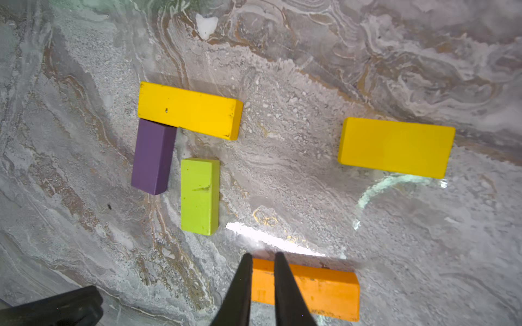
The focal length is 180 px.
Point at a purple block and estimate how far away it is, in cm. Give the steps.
Pixel: (156, 135)
Edges: (146, 192), (158, 123)
Span in pixels = √((158 − 146)² + (192 − 123)²) = 70 px
True span ≈ 6.1 cm
Depth = focal length × true span / span in pixels = 180 × 6.1 / 70 = 15.7 cm
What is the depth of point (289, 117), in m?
0.145
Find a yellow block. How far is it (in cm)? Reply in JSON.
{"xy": [205, 113], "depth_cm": 14.5}
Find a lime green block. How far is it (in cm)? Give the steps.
Pixel: (200, 171)
Edges: (199, 233), (200, 158)
Span in pixels = √((200 − 199)² + (233 − 158)²) = 75 px
True span ≈ 6.1 cm
Depth = focal length × true span / span in pixels = 180 × 6.1 / 75 = 14.6 cm
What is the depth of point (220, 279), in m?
0.177
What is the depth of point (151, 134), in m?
0.160
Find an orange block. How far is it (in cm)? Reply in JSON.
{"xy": [330, 290], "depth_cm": 13.8}
